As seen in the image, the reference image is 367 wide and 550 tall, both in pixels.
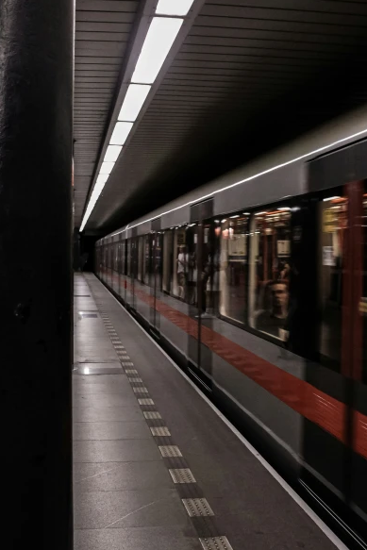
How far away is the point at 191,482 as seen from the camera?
14.5ft

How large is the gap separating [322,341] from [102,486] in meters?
1.74

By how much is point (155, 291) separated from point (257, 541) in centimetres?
823

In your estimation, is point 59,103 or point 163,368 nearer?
point 59,103

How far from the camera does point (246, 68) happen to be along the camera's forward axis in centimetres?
633

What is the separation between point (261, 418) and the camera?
514 centimetres

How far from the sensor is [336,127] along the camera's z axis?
4.24 m

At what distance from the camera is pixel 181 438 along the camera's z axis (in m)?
5.42

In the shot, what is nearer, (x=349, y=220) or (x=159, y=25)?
(x=349, y=220)

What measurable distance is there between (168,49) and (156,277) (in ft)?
21.1

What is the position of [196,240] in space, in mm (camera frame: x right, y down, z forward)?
(163, -432, 7980)

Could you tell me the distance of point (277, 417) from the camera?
15.6 ft

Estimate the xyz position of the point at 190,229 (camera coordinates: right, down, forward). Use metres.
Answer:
(0.09, -0.59, 8.36)

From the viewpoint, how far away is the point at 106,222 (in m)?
34.7

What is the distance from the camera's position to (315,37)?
212 inches

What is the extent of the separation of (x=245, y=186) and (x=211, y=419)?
216 cm

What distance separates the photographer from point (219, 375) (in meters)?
6.60

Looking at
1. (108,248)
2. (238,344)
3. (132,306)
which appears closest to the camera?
(238,344)

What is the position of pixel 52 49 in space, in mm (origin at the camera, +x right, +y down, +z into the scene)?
(-224, -385, 1086)

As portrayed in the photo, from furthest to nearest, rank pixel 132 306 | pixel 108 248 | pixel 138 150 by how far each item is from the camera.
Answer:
pixel 108 248
pixel 132 306
pixel 138 150

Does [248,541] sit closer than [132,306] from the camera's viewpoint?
Yes

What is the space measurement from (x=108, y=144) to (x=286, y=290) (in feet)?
21.4

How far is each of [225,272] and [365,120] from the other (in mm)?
3005
